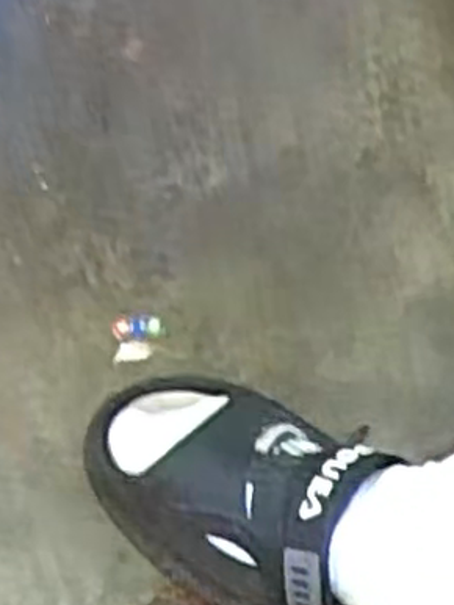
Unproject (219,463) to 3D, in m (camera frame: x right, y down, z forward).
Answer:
(-0.004, 0.081, 0.534)

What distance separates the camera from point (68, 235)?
0.722 m

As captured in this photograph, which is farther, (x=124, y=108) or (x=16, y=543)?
(x=124, y=108)

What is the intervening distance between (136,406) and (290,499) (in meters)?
0.109

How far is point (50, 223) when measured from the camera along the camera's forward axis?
72.8 cm

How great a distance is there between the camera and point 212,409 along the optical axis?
574 millimetres

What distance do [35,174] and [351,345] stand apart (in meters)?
0.246

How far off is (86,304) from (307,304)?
142 mm

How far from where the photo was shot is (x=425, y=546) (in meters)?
0.486

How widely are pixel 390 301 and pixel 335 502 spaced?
0.214 m

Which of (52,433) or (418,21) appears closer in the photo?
(52,433)

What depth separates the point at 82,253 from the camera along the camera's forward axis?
0.715m

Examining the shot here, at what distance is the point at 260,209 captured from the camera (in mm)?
721

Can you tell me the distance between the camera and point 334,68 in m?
0.774

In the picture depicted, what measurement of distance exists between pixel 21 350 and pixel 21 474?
8.3 cm

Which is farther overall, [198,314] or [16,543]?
[198,314]

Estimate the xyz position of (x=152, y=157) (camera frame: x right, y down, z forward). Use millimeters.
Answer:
(-51, -98, 756)

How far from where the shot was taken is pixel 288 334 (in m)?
0.671

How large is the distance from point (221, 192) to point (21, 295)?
0.151 metres

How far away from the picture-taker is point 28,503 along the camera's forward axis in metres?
0.629

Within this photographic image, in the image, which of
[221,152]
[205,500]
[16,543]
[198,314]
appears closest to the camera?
[205,500]

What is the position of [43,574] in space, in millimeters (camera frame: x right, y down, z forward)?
(-106, 156, 605)

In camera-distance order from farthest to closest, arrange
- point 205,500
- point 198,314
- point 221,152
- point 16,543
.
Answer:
point 221,152 > point 198,314 > point 16,543 > point 205,500
